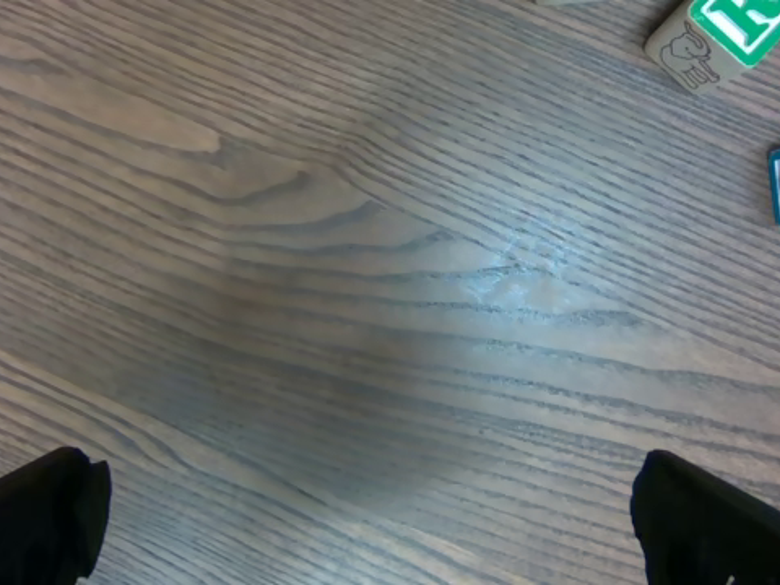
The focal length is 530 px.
1. Would the gripper still be short of the tan block at (691, 56) after advancing 20 centimetres in the direction it points? True or false?
false
2. Side offset from my fingertips to the tan block at (691, 56)? Round it. Say it as you would aloud.
right by thirteen centimetres
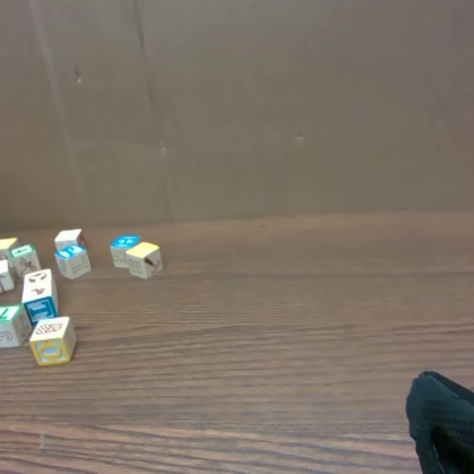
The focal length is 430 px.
3. Would the gripper still be short of the lettered block at (40, 298) after advancing 47 centimetres in the direction it points? True or false?
false
4. Side offset from my fingertips to the lettered block at (40, 298)? Round it. Say it as you would aloud.
left by seventeen centimetres
